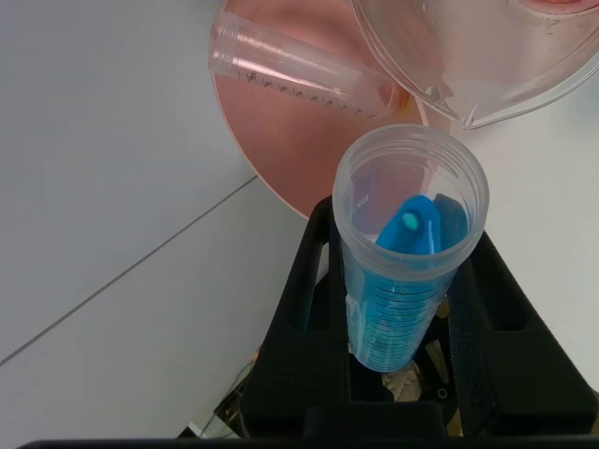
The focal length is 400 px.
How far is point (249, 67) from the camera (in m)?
0.207
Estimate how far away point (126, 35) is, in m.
0.250
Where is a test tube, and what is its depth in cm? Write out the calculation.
Position in the image: (258, 57)
Opposite edges: (210, 37), (394, 110)
Size in the image = sqrt((394 - 210)^2 + (110 - 37)^2) = 198 px
True size: about 11.1 cm
Distance = focal length * true size / size in the image = 400 * 11.1 / 198 = 22.4 cm
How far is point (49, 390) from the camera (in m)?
0.341
